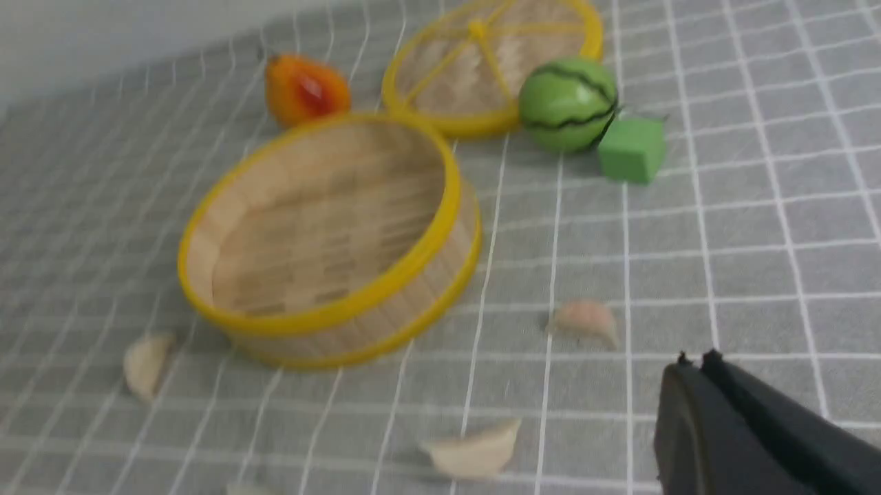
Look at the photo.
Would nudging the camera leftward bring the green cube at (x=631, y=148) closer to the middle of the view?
No
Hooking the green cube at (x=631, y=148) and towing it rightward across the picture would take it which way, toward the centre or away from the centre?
Away from the centre
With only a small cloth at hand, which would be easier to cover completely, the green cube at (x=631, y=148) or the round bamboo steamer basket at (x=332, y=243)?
The green cube
